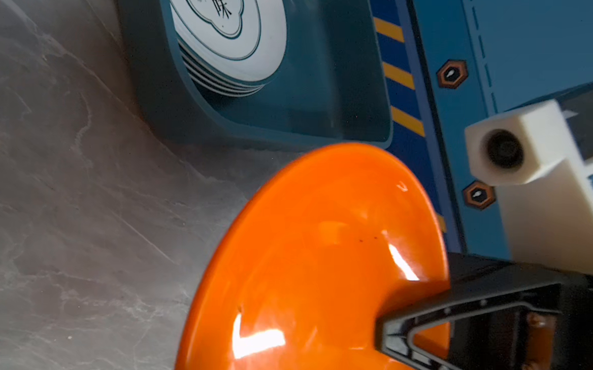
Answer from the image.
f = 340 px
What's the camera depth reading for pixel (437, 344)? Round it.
around 18cm
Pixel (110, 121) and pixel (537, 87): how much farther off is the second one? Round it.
around 41cm
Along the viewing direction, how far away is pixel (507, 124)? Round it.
around 20cm
